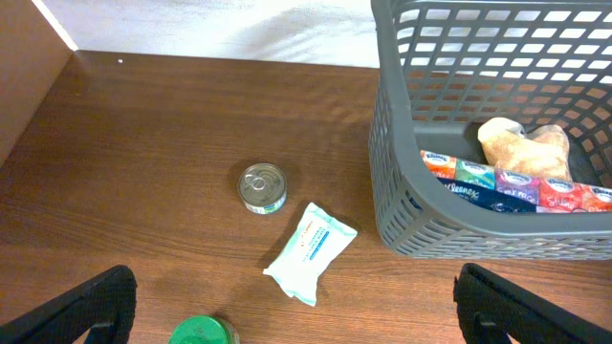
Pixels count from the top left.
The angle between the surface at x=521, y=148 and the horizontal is 9°.
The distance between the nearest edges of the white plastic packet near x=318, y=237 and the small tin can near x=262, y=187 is 3.4 cm.
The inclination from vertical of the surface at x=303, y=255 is 84°.
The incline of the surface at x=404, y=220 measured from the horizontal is 82°.
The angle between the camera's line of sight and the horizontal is 62°.
